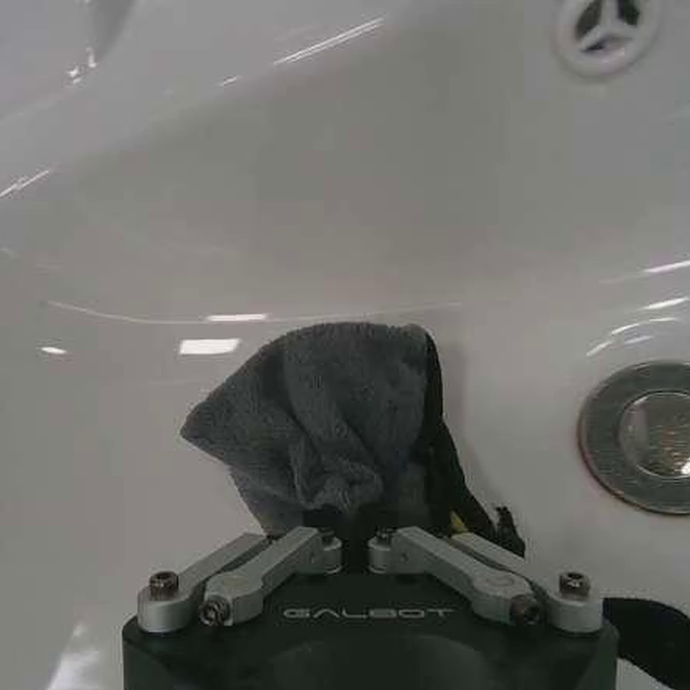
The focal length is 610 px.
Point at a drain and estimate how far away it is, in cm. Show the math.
Pixel: (676, 442)
Endpoints: (675, 363), (675, 513)
Span in pixels = 513 - 363 = 150 px
Actual span ~ 5.5 cm
Depth = focal length * actual span / span in pixels = 610 * 5.5 / 150 = 22.4 cm
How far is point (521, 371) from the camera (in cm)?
24.7
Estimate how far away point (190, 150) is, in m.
0.243
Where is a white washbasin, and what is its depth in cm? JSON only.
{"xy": [96, 196], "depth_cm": 26.2}
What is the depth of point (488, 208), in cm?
23.5
